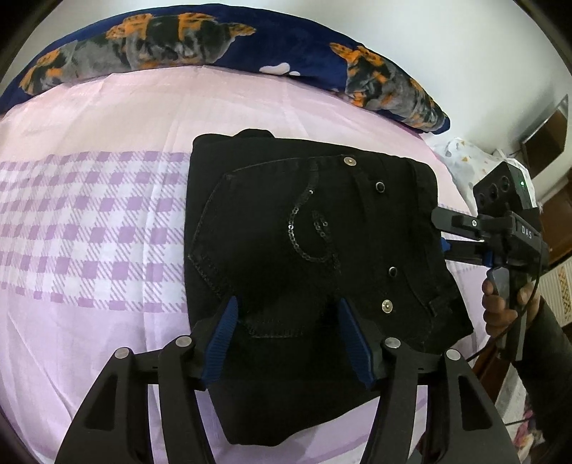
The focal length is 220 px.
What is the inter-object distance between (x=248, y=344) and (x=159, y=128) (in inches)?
8.32

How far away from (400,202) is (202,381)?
0.17m

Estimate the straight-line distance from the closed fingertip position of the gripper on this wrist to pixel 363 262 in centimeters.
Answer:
5.3

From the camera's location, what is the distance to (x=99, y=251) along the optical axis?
0.363 ft

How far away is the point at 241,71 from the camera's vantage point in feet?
0.91

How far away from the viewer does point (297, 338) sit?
0.373ft

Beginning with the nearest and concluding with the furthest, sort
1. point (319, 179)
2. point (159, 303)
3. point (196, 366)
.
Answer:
point (196, 366) < point (159, 303) < point (319, 179)

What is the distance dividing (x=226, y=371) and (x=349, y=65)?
45.3 centimetres

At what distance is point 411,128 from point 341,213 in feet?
1.85

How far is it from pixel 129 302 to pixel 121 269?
23 millimetres

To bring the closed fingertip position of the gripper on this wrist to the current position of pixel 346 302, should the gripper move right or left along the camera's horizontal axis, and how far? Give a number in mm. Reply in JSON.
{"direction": "right", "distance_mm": 30}

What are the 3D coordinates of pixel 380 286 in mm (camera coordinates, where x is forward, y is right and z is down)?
(132, 61, 29)

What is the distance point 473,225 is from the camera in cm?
13.2

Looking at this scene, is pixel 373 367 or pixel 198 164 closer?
pixel 373 367

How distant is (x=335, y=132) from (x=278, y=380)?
306mm

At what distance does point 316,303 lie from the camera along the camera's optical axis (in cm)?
12.1

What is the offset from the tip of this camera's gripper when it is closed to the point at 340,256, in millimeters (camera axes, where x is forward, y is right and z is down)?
(0, 33, -25)

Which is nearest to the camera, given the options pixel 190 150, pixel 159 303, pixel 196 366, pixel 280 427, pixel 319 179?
pixel 196 366

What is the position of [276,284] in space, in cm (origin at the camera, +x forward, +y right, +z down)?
(12.1, -0.6, 2.4)

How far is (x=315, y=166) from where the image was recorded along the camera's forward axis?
0.14 m

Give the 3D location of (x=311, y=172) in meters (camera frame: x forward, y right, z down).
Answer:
(0.142, 0.017, -0.046)

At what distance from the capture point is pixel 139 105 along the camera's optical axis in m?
0.18

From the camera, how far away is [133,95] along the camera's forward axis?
0.18m

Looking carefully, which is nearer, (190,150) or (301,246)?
(301,246)

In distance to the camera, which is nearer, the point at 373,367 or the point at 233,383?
the point at 373,367

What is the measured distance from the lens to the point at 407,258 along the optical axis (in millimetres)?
145

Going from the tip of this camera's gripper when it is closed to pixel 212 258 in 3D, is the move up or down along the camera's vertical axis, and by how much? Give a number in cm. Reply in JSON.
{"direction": "up", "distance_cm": 2.5}
